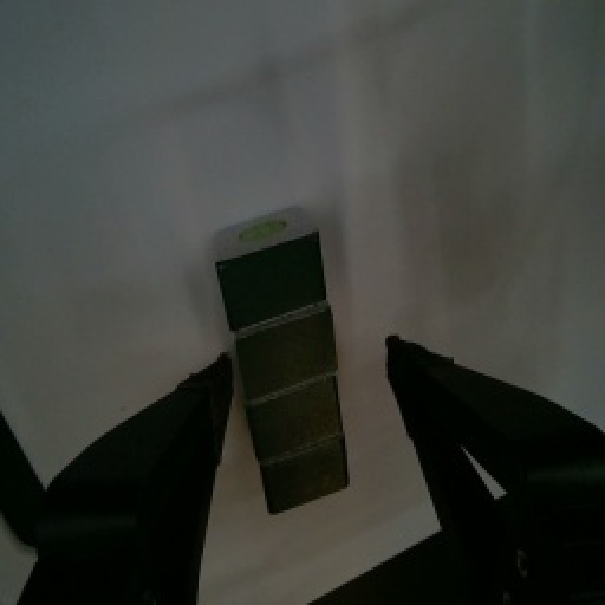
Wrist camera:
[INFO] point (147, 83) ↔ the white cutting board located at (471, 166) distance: 134 mm
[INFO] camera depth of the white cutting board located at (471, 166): 162 mm
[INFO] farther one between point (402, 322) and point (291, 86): point (402, 322)
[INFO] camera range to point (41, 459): 170 mm
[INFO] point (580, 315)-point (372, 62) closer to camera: point (372, 62)
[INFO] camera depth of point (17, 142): 134 mm
